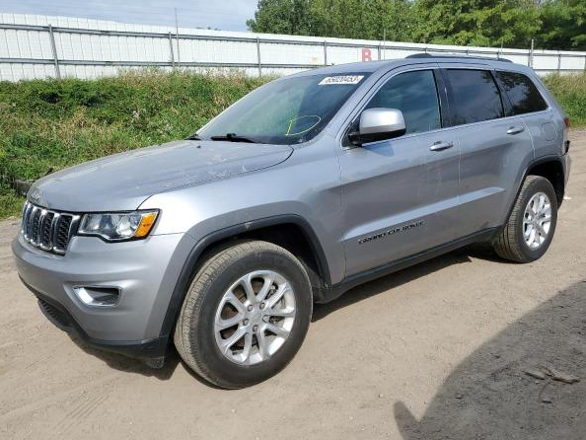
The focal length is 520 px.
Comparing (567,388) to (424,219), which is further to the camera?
(424,219)

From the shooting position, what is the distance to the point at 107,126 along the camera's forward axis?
12361 mm

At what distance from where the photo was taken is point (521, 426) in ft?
8.15

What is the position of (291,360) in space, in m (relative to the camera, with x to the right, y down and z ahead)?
(-0.01, 0.85, 3.16)

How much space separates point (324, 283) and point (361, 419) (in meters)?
0.88

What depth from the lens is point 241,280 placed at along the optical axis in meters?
2.77

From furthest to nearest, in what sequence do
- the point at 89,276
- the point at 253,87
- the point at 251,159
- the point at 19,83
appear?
the point at 253,87 > the point at 19,83 > the point at 251,159 > the point at 89,276

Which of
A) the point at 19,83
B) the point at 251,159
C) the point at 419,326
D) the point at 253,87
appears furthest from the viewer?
the point at 253,87

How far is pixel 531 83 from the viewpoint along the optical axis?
4.79 meters

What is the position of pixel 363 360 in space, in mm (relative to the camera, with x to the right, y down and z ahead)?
(430, 858, 3165)

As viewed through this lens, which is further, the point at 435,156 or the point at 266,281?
the point at 435,156

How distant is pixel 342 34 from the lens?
168 feet

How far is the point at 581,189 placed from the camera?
7.72m

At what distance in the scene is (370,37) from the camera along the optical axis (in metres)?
42.6

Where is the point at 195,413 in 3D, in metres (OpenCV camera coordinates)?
(-0.51, 1.01, 2.73)

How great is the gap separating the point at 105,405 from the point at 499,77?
3.99 metres

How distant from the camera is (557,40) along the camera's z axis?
1778 inches

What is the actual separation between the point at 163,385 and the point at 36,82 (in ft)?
40.2

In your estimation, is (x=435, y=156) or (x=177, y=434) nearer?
(x=177, y=434)

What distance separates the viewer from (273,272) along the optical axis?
2.89 m

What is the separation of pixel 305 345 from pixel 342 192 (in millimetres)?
1027

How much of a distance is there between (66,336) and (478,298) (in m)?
3.04

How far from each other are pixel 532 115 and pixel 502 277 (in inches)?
57.8
